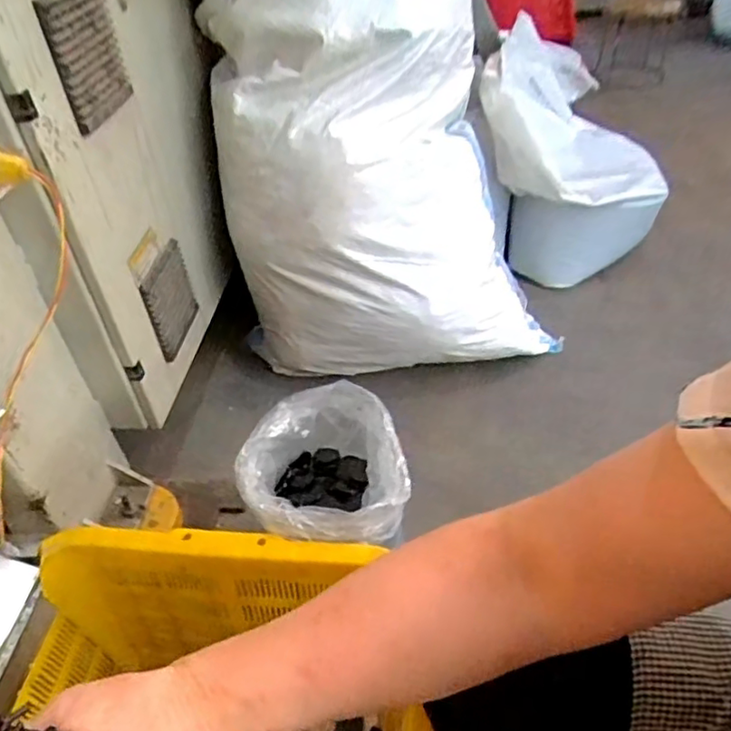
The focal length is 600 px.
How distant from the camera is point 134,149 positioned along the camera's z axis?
2.721ft

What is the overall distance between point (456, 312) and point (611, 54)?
5.205 ft

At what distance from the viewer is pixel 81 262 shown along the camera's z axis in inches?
28.55

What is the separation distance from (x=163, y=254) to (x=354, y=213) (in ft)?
0.997

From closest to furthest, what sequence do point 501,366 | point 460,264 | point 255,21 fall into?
point 255,21 → point 460,264 → point 501,366

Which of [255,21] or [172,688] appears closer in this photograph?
[172,688]

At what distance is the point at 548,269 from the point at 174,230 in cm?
79.7

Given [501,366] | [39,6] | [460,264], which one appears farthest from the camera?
[501,366]

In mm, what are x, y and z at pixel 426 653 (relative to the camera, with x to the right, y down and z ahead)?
(33, 159, 339)

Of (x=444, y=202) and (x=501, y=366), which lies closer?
(x=444, y=202)

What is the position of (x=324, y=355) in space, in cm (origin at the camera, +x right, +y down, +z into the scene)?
(-7.6, -1.8, 110.5)

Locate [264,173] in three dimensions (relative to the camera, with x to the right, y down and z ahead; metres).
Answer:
(-0.158, -0.300, 0.933)

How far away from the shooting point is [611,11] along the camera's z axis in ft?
6.827

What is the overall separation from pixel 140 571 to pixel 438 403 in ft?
2.007

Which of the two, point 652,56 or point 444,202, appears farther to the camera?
point 652,56

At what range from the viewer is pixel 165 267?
0.921m

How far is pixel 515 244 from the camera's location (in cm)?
130.3

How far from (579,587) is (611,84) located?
2231 millimetres

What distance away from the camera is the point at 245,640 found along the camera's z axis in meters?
0.347

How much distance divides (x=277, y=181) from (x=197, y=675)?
759 mm

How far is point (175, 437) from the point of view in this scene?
3.539 ft

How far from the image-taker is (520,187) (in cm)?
127.4

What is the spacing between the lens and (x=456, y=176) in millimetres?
1025
